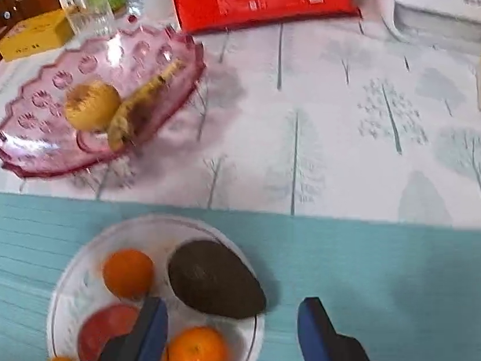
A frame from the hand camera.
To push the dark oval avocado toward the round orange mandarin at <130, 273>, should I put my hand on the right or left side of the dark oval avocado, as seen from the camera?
right
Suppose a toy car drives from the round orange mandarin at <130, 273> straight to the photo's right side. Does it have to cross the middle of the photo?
yes
